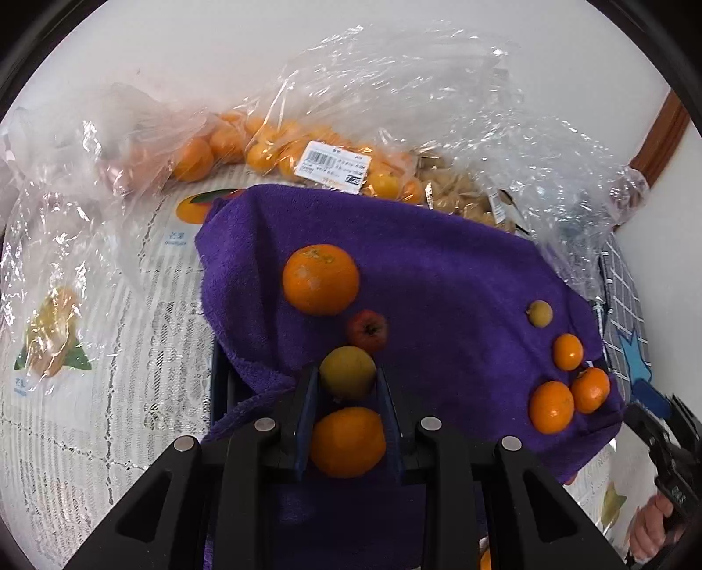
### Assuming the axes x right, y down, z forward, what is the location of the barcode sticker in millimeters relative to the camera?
(-10, -116, 208)

